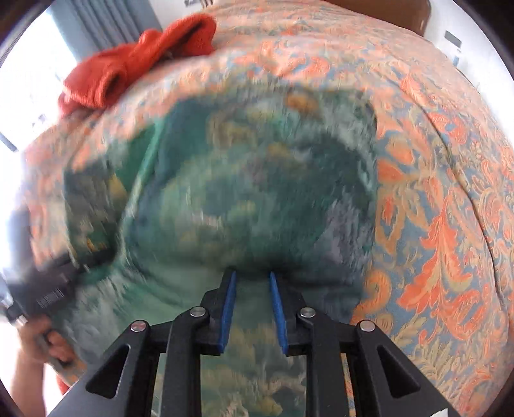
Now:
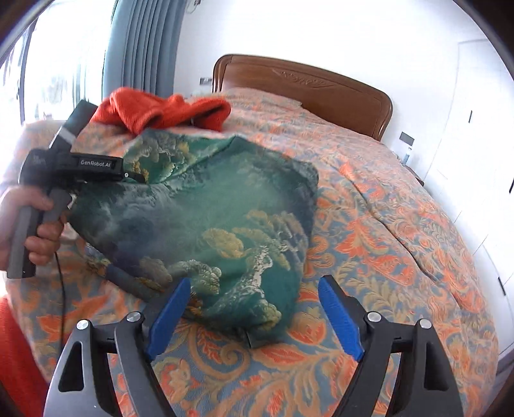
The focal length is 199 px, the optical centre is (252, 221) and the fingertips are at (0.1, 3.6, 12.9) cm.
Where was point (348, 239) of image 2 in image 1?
[423, 276]
